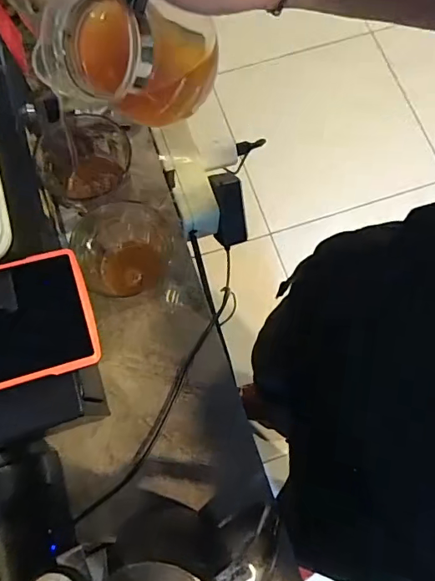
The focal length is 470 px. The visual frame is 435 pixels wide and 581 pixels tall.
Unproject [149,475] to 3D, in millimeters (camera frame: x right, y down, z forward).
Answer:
(-56, 151, 390)

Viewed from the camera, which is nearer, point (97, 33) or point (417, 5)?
point (417, 5)

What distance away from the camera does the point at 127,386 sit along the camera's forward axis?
405 millimetres

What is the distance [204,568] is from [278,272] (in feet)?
3.669

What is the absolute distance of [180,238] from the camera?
44.3 centimetres

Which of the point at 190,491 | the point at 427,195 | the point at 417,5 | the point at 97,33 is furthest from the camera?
the point at 427,195

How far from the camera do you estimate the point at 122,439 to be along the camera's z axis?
1.302 ft

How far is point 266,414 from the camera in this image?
3.870 feet

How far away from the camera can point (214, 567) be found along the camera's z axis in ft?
0.932

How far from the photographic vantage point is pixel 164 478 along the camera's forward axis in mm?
390

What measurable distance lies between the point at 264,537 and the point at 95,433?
0.174 metres

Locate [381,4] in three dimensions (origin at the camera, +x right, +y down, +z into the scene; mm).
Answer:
(114, -199, 315)

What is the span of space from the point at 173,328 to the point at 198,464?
0.116 meters

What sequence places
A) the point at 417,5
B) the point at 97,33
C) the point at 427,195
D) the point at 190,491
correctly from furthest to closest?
the point at 427,195, the point at 190,491, the point at 97,33, the point at 417,5

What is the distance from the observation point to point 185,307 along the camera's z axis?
425mm

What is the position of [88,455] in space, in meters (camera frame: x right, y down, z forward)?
(-0.108, 0.136, 0.395)

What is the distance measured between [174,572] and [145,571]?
15mm

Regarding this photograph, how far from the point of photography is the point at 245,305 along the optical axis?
4.465 ft

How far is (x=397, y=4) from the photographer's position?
0.314 metres

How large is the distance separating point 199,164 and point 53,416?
11.16 inches

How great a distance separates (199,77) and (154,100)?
0.129ft

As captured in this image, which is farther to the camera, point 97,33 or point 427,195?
point 427,195
